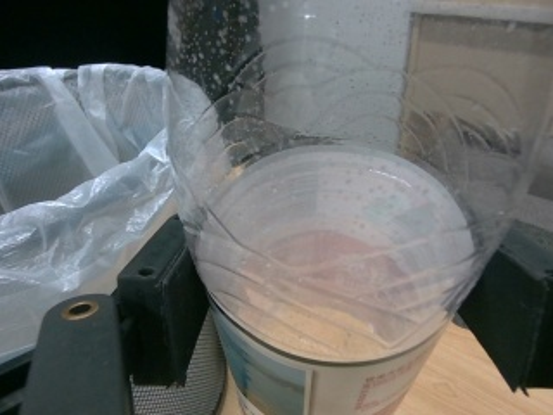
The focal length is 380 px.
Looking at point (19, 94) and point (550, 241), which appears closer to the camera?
point (19, 94)

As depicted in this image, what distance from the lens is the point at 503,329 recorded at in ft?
0.263

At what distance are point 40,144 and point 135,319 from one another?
1.004 feet

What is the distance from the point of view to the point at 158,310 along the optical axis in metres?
0.074

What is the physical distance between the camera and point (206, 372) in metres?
0.316

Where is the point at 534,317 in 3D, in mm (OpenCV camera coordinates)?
(51, 22, 71)

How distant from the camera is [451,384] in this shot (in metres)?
0.340

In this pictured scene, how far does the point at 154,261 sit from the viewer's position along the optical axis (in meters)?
0.079

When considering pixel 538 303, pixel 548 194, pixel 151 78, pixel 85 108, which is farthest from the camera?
pixel 548 194

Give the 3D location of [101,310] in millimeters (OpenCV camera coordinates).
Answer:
(-32, 19, 69)

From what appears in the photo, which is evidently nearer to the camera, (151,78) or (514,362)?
(514,362)

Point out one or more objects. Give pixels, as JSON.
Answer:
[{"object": "bottle", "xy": [337, 215]}]

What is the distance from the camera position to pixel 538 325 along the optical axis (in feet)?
0.231

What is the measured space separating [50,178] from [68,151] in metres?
0.031

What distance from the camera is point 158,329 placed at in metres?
0.076

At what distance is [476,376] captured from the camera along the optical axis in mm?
343

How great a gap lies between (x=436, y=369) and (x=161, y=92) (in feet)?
1.132
